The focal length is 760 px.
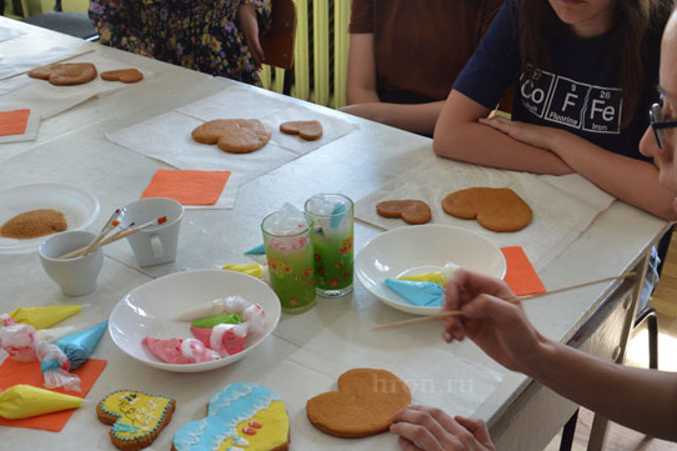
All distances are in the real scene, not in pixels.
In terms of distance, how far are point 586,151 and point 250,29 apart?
139 centimetres

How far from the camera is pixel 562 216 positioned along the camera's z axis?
1420 mm

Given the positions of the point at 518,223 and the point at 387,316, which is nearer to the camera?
the point at 387,316

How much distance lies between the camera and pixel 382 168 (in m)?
1.63

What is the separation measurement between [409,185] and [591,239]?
15.3 inches

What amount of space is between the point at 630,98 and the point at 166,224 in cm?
96

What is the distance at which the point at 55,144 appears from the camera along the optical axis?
177 cm

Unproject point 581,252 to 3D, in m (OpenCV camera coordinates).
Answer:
(0.44, 0.05, 1.32)

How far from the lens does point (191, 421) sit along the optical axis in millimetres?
978

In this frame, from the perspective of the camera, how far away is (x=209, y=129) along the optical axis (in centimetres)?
178

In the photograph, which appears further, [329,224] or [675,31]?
[329,224]

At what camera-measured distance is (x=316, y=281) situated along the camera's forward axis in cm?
122

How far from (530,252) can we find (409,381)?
0.41 metres

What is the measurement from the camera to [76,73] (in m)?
2.09

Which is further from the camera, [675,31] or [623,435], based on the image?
[623,435]

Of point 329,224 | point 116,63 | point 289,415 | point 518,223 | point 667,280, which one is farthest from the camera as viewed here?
point 667,280

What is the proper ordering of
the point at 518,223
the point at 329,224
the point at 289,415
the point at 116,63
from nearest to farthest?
the point at 289,415
the point at 329,224
the point at 518,223
the point at 116,63

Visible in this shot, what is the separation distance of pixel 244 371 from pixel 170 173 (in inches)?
26.3

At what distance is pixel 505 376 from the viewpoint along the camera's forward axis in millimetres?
1039

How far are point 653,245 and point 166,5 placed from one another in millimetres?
1710

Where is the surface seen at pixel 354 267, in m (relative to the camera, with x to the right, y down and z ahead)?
(0.03, 0.07, 1.26)

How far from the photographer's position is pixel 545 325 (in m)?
1.14

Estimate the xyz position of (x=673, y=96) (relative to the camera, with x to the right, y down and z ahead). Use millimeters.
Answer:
(337, -130, 734)
